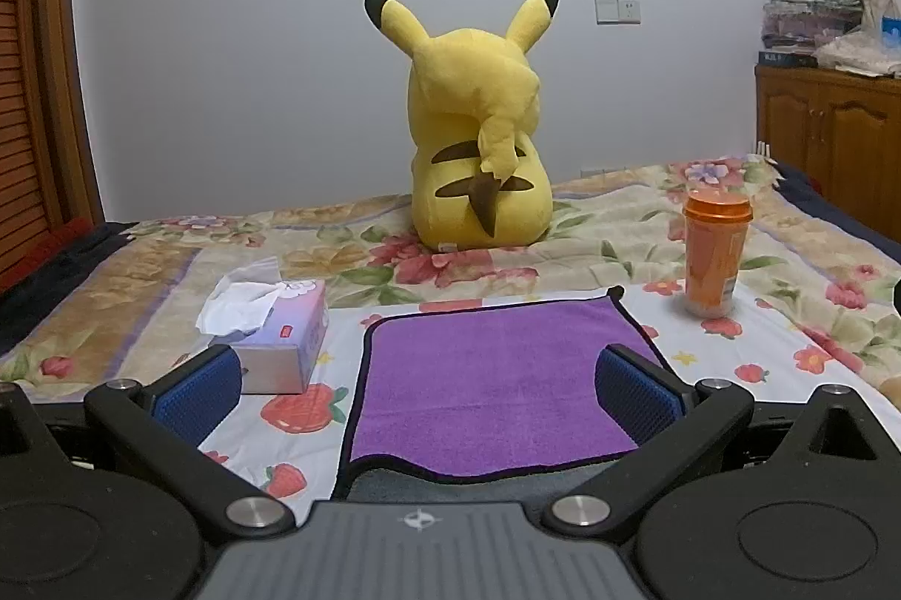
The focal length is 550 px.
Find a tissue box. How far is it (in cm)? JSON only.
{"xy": [278, 356], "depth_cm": 47.3}
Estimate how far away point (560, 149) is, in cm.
184.5
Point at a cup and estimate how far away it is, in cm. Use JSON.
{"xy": [719, 215], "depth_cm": 50.9}
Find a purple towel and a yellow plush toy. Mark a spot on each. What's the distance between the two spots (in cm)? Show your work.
Purple towel: pixel (480, 393), depth ~ 46.1 cm
Yellow plush toy: pixel (480, 182), depth ~ 80.1 cm
Gap across the image ~ 20.9 cm
Depth gap = 80.1 - 46.1 = 34.0 cm
Total distance = sqrt(gap across the image**2 + depth gap**2) = sqrt(20.9**2 + 34.0**2) = 39.9 cm
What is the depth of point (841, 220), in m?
0.81
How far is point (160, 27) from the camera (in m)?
1.67
